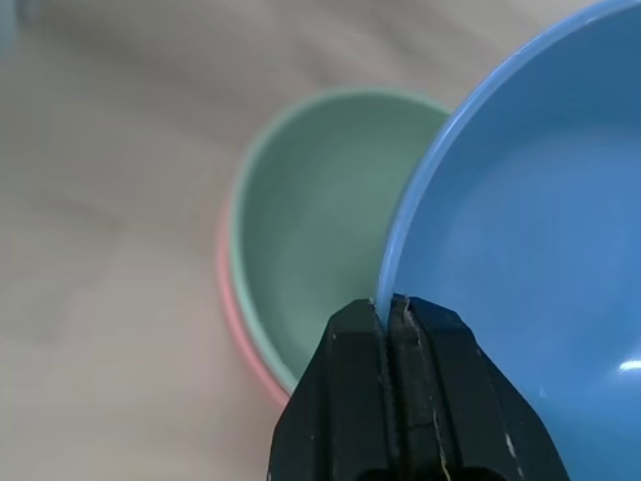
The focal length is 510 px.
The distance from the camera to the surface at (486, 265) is 13 centimeters.
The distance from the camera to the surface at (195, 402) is 19 centimeters.
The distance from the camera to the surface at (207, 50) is 26 centimeters.
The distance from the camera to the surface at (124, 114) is 23 centimeters.
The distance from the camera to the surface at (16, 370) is 17 centimeters.
